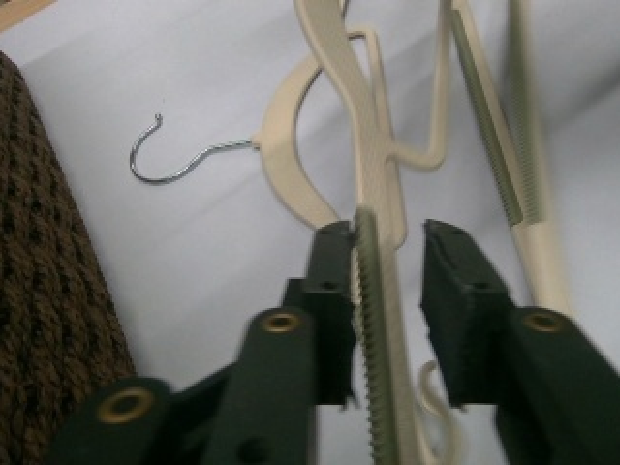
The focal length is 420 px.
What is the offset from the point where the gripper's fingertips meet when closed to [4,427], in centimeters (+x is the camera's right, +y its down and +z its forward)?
(-10.0, 4.5, 0.7)

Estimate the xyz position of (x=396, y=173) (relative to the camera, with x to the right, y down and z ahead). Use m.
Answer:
(0.043, -0.029, 0.206)

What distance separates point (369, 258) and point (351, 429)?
0.319 feet

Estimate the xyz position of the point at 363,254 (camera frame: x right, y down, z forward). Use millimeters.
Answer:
(12, 5, 92)

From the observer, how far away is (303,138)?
23.1 cm

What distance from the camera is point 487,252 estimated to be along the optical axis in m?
0.175

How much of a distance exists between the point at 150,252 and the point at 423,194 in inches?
5.58

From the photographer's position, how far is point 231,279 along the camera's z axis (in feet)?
0.669

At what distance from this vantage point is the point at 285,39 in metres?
0.272

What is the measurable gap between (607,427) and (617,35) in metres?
0.240

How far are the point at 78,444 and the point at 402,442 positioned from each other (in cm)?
5.4

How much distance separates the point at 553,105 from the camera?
19.8 centimetres

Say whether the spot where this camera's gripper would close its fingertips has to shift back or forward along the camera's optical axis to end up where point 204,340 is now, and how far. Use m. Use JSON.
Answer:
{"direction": "forward", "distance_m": 0.082}

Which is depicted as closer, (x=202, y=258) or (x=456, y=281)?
(x=456, y=281)

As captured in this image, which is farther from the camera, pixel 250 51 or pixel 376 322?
pixel 250 51

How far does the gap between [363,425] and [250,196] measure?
0.124 metres

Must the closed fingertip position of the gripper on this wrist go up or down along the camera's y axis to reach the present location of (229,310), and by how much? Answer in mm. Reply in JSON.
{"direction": "down", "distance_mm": 29}

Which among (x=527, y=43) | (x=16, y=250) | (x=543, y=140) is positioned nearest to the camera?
(x=16, y=250)

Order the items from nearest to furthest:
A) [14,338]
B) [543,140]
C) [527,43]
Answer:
[14,338] < [543,140] < [527,43]

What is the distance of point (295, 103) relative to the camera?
24.4 centimetres

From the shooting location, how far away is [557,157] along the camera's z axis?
0.186m

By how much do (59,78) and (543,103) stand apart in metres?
0.321

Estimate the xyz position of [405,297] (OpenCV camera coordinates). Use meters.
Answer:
(0.041, 0.028, 0.178)

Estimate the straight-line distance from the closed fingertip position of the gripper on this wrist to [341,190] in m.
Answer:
0.102

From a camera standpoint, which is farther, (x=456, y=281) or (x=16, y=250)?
(x=16, y=250)

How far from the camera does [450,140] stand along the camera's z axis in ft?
0.674

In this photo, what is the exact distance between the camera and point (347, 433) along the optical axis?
159 millimetres
